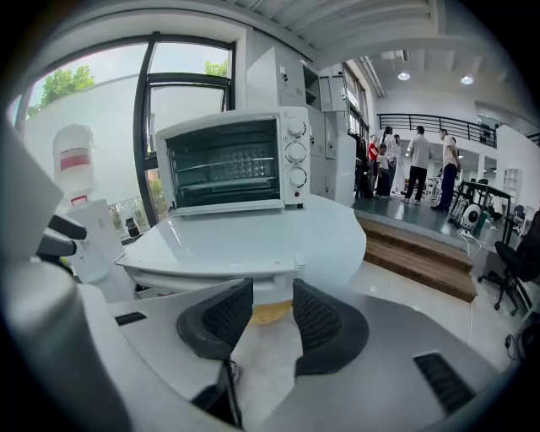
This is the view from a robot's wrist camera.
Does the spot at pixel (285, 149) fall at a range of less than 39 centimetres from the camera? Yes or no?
yes
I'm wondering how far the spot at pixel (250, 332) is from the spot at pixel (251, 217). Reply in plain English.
The 3D distance between the spot at pixel (251, 217) and the spot at pixel (250, 332) comes to 74.9 centimetres.
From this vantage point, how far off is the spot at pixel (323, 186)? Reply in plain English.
The photo places the spot at pixel (323, 186) at a depth of 122.6 centimetres.
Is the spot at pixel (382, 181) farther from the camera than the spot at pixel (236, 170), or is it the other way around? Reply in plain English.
Of the pair the spot at pixel (382, 181) and the spot at pixel (236, 170), the one farther out is the spot at pixel (382, 181).
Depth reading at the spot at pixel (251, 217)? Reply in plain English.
From where the picture was taken, the spot at pixel (251, 217) is about 31.3 centimetres away.
